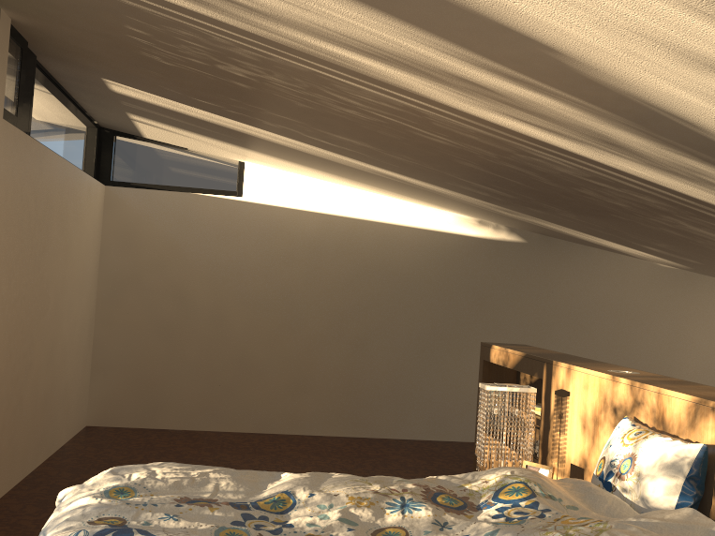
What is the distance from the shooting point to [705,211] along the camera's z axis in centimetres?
483

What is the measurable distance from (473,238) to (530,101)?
3.83 meters

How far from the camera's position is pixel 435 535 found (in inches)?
91.2

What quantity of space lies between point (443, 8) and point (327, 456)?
421 cm

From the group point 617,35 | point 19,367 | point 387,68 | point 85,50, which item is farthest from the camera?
point 19,367

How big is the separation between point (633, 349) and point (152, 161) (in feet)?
14.9

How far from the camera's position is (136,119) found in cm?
621

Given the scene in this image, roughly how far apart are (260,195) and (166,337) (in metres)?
1.42

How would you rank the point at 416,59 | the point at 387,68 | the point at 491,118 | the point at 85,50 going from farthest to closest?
the point at 85,50
the point at 491,118
the point at 387,68
the point at 416,59

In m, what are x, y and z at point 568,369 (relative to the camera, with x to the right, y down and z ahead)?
(1.00, 0.48, 3.91)

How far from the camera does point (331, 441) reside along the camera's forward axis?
22.4ft

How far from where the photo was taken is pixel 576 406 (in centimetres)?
378

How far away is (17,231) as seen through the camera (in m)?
4.50

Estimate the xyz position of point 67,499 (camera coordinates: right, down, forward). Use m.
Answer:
(-0.89, 0.71, 2.58)

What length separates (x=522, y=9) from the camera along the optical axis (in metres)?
2.55

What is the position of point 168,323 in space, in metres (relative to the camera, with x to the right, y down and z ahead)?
(-1.57, 0.46, 6.94)

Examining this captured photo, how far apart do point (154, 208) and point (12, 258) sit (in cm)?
254

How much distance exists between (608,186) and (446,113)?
1298 millimetres

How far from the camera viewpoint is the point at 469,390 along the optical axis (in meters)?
7.25

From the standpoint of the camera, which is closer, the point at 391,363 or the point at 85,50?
the point at 85,50

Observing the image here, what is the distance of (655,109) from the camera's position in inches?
126

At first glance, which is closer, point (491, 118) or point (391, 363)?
point (491, 118)

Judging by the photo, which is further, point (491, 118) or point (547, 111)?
point (491, 118)
